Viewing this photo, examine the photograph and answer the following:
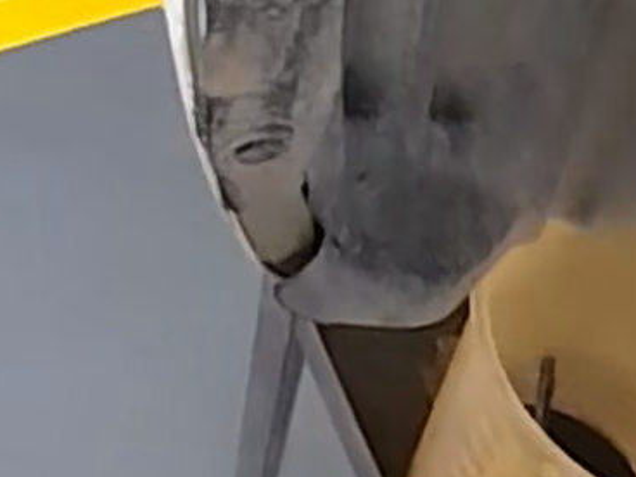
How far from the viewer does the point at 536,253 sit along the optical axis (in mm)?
708

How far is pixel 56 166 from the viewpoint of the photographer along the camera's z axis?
2097 millimetres

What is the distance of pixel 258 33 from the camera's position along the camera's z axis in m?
0.262

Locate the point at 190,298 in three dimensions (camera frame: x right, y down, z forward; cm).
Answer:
(-22.2, 10.4, 217.3)

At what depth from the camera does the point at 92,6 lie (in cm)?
197.2

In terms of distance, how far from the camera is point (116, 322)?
2173mm

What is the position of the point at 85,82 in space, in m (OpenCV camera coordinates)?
(-0.379, -0.255, 2.037)

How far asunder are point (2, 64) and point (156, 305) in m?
0.480

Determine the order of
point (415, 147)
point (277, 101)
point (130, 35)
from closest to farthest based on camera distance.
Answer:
1. point (277, 101)
2. point (415, 147)
3. point (130, 35)

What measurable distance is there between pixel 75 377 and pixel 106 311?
0.126m

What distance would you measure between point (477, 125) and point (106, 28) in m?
1.668

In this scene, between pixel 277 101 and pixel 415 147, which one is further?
pixel 415 147

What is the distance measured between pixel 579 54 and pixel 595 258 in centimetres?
31.8

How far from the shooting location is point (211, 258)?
2170 millimetres

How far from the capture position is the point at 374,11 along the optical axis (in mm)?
352

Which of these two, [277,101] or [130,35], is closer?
[277,101]

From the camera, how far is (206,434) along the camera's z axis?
219.9 centimetres

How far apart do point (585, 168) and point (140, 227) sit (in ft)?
5.674

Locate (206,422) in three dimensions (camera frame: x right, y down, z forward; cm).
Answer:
(-19.7, 32.5, 220.2)

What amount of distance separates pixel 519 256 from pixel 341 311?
313 mm

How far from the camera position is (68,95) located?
2049 mm

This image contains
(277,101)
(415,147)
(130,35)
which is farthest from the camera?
(130,35)
